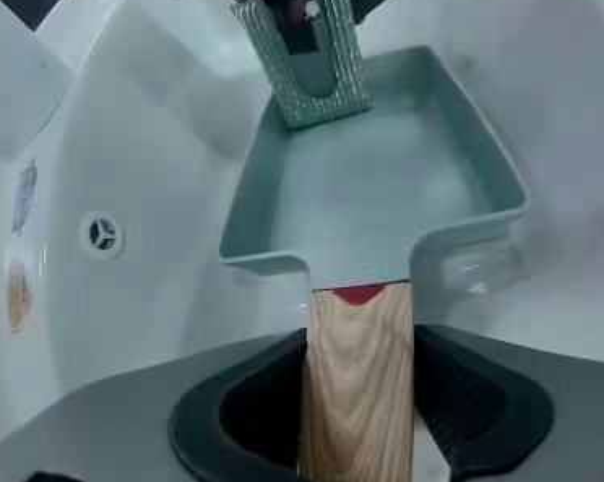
Ranking the spot at pixel (x=155, y=91) and the spot at pixel (x=265, y=33) by depth, the farther comes out as the spot at pixel (x=155, y=91).
Seen from the camera, the spot at pixel (x=444, y=7) lies at a depth of 159 millimeters.
Checking the spot at pixel (x=203, y=25) against the spot at pixel (x=153, y=331), the one with less depth is the spot at pixel (x=153, y=331).
As far as I can tell, the spot at pixel (x=522, y=101) is 132 millimeters from the camera.
